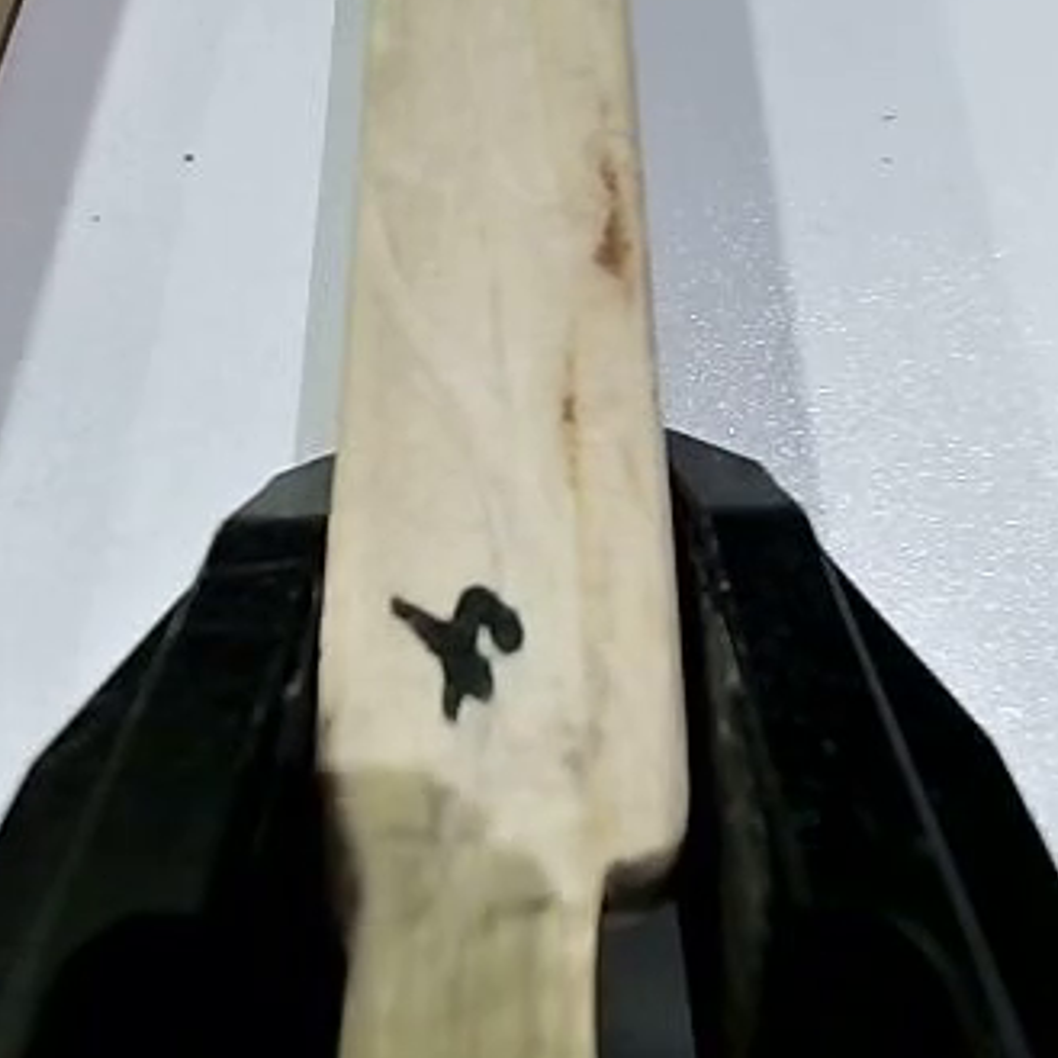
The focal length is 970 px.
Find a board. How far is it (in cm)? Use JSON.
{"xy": [500, 667], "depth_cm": 6.4}
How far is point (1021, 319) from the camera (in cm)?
11.0
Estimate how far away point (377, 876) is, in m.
0.060
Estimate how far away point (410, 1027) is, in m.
0.058
